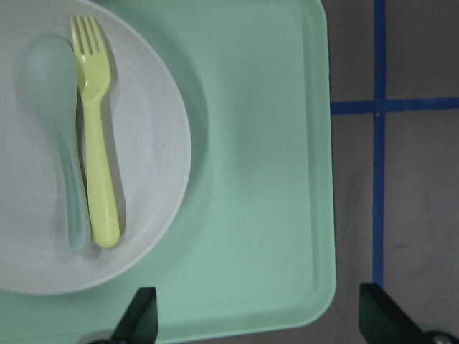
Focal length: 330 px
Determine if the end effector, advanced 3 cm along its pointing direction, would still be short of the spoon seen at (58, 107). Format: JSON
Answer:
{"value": true}
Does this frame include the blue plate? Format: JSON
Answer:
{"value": false}
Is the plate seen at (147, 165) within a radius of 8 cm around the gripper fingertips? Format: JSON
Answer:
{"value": false}
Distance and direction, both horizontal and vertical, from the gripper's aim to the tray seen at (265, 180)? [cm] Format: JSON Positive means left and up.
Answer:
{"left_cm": -1.5, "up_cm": 4.1}
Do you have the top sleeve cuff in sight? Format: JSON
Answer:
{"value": false}
